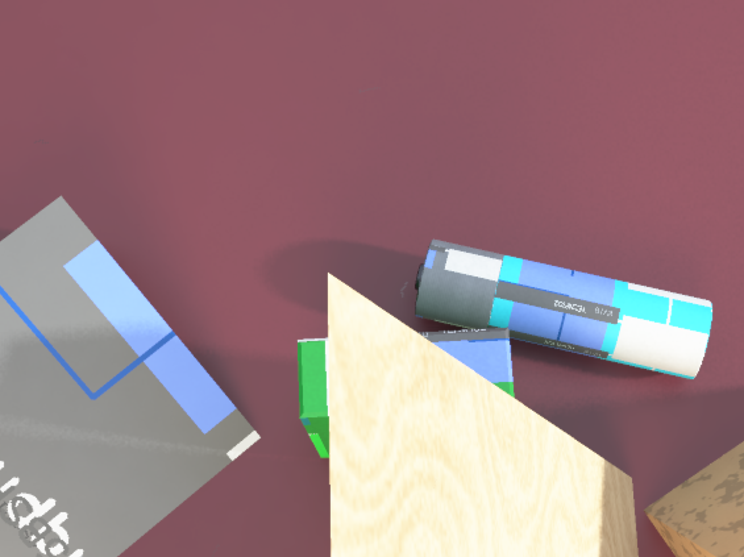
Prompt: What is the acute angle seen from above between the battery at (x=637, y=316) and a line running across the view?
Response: 14 deg

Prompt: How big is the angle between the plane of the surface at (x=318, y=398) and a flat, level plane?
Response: 0 deg

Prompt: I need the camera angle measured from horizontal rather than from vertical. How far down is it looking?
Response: 73 deg

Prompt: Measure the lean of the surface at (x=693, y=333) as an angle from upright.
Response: 80 deg

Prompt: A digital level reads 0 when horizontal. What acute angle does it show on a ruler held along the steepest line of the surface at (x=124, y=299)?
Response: 27 deg

